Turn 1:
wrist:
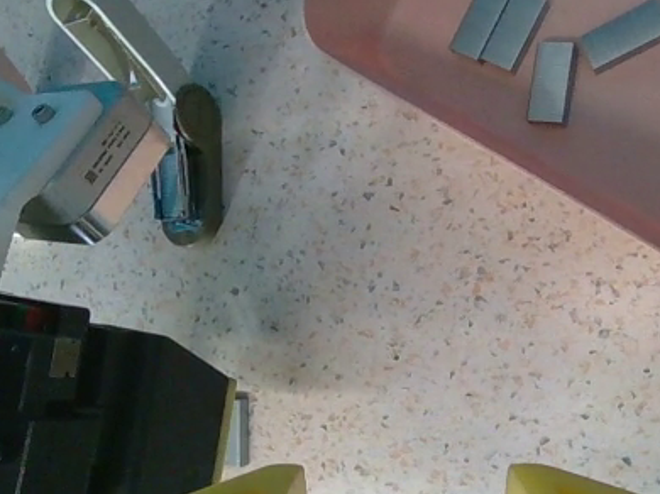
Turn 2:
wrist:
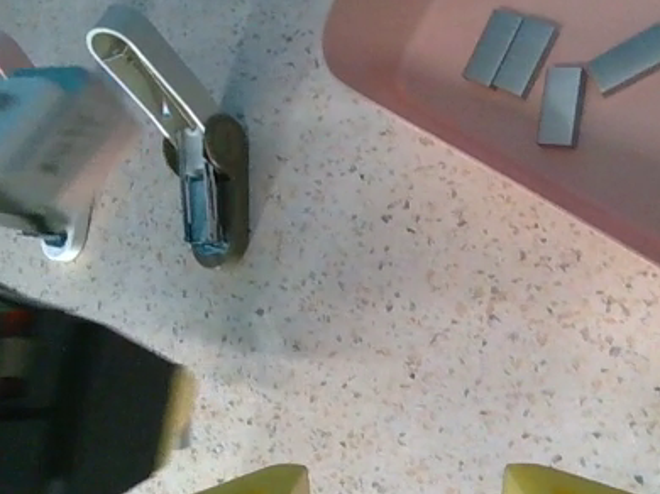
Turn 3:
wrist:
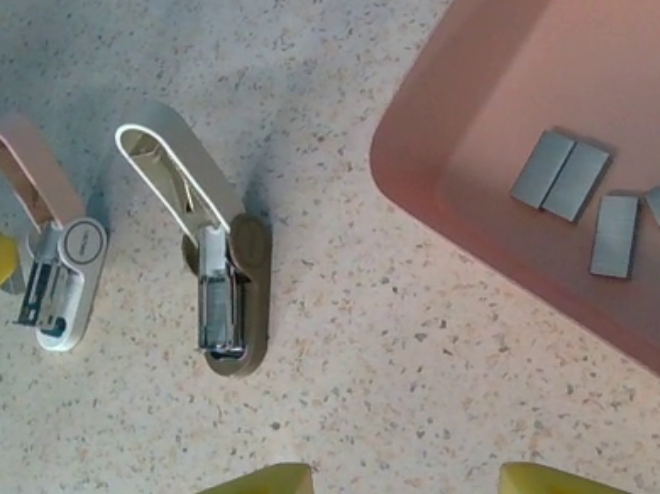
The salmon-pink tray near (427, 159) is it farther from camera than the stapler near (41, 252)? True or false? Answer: False
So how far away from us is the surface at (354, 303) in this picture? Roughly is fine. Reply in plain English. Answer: Depth: 261 millimeters.
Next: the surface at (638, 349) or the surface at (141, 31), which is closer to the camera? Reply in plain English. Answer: The surface at (638, 349) is nearer.
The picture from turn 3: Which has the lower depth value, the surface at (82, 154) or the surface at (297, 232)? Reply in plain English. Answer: Looks like the surface at (297, 232).
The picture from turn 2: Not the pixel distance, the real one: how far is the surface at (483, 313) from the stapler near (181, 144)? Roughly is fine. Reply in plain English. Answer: 150 millimeters or so.
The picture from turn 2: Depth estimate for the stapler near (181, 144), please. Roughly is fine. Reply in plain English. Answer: It's 294 millimeters away.
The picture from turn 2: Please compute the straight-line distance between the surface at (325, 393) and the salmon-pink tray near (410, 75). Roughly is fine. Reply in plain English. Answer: 130 millimeters or so.
